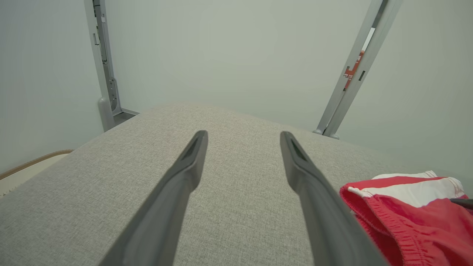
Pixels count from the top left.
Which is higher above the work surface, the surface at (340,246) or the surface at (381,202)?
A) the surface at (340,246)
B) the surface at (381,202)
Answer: A
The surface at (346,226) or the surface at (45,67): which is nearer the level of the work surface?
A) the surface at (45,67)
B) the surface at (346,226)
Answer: A
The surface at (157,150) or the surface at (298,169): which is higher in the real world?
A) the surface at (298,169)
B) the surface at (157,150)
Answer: A
